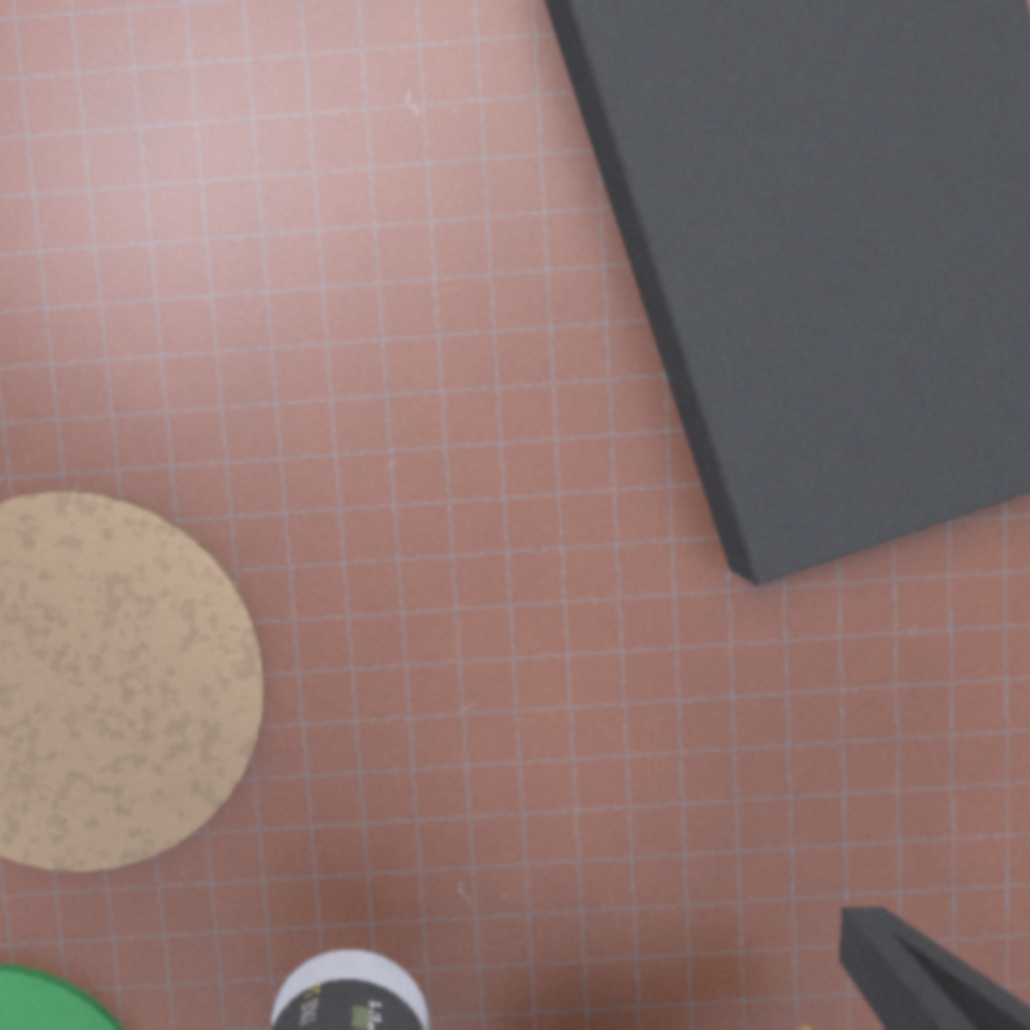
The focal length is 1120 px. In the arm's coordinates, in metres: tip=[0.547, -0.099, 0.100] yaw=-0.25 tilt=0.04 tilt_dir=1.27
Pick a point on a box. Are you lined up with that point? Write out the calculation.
Box: pixel (835, 254)
Going straight down, the gripper lands at: (360, 584)
Offset right in the picture ~ 0.112 m
Offset up in the picture ~ 0.082 m
Picture right, in the arm's axes = (cos(yaw), sin(yaw)) = (cos(-0.25), sin(-0.25)) = (0.969, -0.247)
Picture up, in the arm's axes = (-sin(yaw), cos(yaw)) = (0.247, 0.969)
Move = offset right * picture right + offset up * picture up = 0.112 * (0.969, -0.247) + 0.082 * (0.247, 0.969) = (0.129, 0.052) m
New position = tip + move = (0.547, -0.099) + (0.129, 0.052) = (0.676, -0.047) m
Distance to move = sqrt(0.129**2 + 0.052**2) = 0.139 m
Lined up (within 0.02 m)? 0.139 >= 0.02, so no
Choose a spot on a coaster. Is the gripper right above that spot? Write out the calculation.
Coaster: pixel (71, 681)
Going straight down, the gripper lands at: (360, 584)
Offset right in the picture ~ -0.078 m
Offset up in the picture ~ -0.026 m
Picture right, in the arm's axes = (cos(yaw), sin(yaw)) = (cos(-0.25), sin(-0.25)) = (0.969, -0.247)
Picture up, in the arm's axes = (-sin(yaw), cos(yaw)) = (0.247, 0.969)
Move = offset right * picture right + offset up * picture up = -0.078 * (0.969, -0.247) + (-0.026) * (0.247, 0.969) = (-0.082, -0.006) m
New position = tip + move = (0.547, -0.099) + (-0.082, -0.006) = (0.465, -0.105) m
Distance to move = sqrt((-0.082)**2 + (-0.006)**2) = 0.082 m
Lined up (within 0.02 m)? 0.082 >= 0.02, so no
